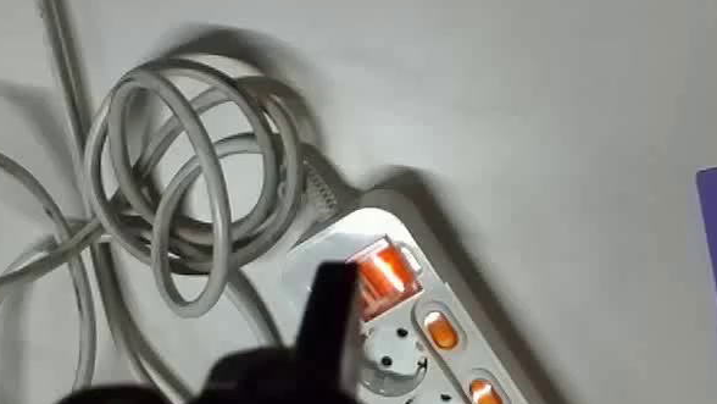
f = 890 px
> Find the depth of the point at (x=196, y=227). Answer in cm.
48.7 centimetres.
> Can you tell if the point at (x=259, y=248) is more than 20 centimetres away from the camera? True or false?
True.
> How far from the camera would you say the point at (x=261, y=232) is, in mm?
470 millimetres.
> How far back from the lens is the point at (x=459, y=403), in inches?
18.3 inches.
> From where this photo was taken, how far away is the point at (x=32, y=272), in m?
0.471 metres.
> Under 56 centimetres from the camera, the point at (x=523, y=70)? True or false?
True.
